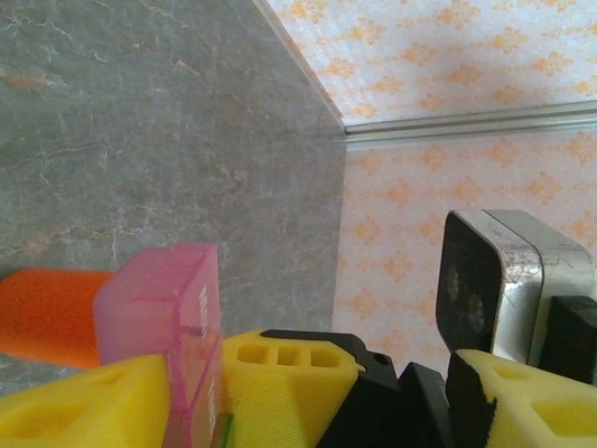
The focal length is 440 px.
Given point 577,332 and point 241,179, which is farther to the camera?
point 241,179

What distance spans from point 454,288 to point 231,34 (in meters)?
0.43

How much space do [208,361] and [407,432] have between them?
7.1 centimetres

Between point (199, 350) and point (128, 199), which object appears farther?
point (128, 199)

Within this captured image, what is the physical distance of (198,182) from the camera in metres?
0.43

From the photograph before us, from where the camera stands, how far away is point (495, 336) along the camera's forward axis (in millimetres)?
103

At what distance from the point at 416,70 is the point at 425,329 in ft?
1.43

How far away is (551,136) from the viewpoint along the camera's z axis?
2.495 ft

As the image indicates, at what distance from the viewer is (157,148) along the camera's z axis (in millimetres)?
374

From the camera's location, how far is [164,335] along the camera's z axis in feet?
0.30

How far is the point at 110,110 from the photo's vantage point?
32.9 cm

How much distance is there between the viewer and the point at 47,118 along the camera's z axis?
0.926 ft

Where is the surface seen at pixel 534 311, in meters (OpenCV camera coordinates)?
(0.055, 0.020, 0.101)

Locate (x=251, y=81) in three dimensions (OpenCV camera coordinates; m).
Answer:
(-0.056, -0.169, 0.518)

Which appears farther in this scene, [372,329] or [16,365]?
[372,329]

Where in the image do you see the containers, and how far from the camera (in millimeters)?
(166, 324), 92 millimeters

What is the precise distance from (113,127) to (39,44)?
73 millimetres

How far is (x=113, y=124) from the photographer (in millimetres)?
331
